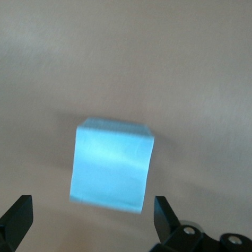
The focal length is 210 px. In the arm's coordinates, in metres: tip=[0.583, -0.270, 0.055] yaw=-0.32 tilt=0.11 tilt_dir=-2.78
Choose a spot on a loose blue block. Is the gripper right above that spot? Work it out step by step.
Loose blue block: pixel (111, 164)
Going straight down, the gripper lands at: (93, 207)
Error right in the picture ≈ 0.016 m
Error up in the picture ≈ 0.036 m
Picture right, in the arm's axes = (cos(yaw), sin(yaw)) = (cos(-0.32), sin(-0.32)) = (0.949, -0.315)
Picture up, in the arm's axes = (-sin(yaw), cos(yaw)) = (0.315, 0.949)
Move = error right * picture right + error up * picture up = 0.016 * (0.949, -0.315) + 0.036 * (0.315, 0.949) = (0.027, 0.029) m
New position = tip + move = (0.583, -0.270) + (0.027, 0.029) = (0.610, -0.241) m
Distance to move = sqrt(0.027^2 + 0.029^2) = 0.040 m
Lined up (within 0.02 m)? 0.040 >= 0.02, so no
